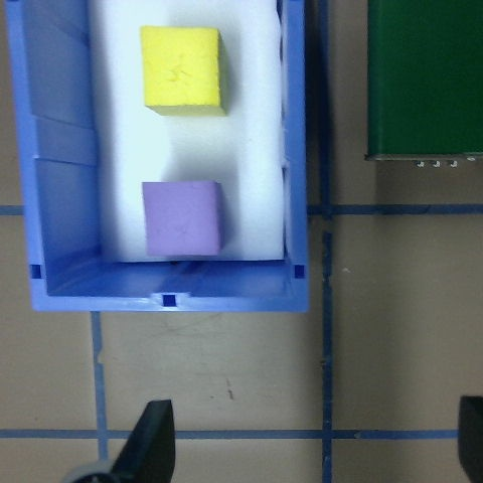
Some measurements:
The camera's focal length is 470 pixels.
I need the width of the yellow block at (182,67).
[A] 0.18 m [B] 0.10 m [C] 0.06 m
[C] 0.06 m

I'd like the distance from the camera to the yellow block at (182,67).
[A] 3.47 m [B] 1.64 m [C] 0.77 m [D] 0.36 m
[D] 0.36 m

Need depth of the purple block at (184,217) from the camera.
[A] 0.26 m [B] 0.38 m
[B] 0.38 m

